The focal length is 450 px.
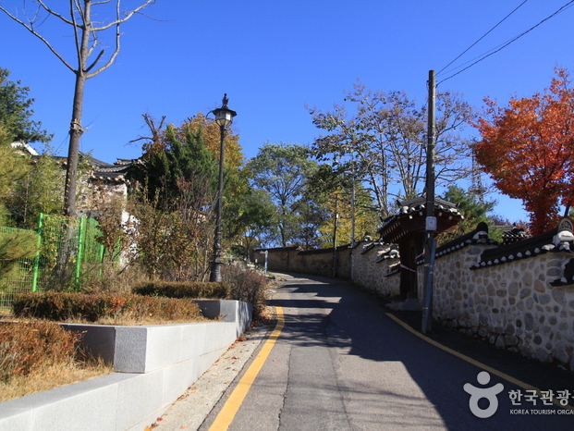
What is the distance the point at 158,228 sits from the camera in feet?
38.2

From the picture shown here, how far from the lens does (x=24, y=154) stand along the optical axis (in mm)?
6245

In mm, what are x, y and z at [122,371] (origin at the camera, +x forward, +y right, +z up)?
(4227, -1554, -1471)

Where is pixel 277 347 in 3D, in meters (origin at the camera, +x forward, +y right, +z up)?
(8.21, -0.17, -2.43)

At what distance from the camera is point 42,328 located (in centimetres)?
415

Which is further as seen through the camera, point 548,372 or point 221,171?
point 221,171

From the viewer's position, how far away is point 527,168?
42.5ft

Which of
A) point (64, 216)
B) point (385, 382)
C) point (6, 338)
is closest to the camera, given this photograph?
point (6, 338)

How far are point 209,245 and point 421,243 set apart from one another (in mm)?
6866

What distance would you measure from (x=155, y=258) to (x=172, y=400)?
6.88m

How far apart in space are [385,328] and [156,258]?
5.97 m

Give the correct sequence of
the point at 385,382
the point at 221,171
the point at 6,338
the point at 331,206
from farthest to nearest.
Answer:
the point at 331,206 > the point at 221,171 > the point at 385,382 > the point at 6,338

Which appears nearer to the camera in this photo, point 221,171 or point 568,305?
point 568,305

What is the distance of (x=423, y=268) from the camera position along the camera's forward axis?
463 inches

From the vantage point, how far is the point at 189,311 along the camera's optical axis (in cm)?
698

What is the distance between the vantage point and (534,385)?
5.80 m

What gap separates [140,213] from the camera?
1262 centimetres

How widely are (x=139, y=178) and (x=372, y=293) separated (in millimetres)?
12169

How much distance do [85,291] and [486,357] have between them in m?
7.59

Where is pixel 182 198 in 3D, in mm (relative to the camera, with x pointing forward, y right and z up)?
(13227, -3092, 507)

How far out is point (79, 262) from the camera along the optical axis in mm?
9839

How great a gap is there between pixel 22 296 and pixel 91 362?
87.2 inches

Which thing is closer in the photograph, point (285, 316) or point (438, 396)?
point (438, 396)
